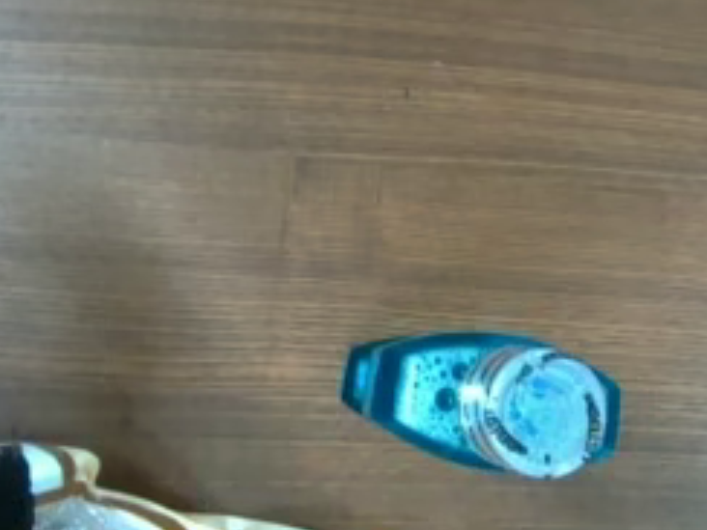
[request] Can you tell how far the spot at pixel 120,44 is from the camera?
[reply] 0.410 m
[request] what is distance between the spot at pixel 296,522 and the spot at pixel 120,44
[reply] 0.213 m
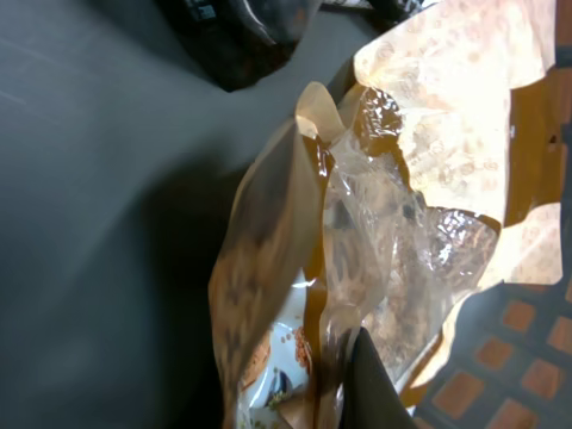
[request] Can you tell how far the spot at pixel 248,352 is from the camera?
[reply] 0.072 m
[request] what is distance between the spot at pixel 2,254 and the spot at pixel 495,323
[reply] 0.208 m
